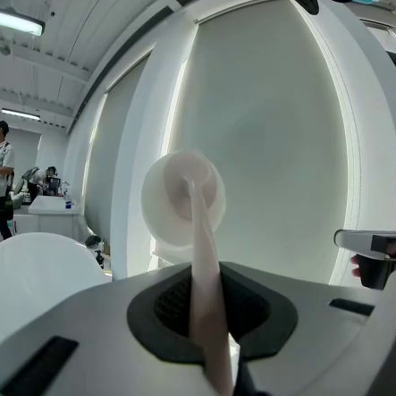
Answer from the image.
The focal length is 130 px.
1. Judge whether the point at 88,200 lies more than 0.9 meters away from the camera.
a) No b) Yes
b
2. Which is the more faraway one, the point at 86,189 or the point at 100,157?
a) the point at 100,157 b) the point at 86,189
b
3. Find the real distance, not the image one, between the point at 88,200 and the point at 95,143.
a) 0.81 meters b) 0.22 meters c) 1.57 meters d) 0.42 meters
a
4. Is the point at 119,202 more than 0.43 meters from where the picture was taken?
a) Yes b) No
a
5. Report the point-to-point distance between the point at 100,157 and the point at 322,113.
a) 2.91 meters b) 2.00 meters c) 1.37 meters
b
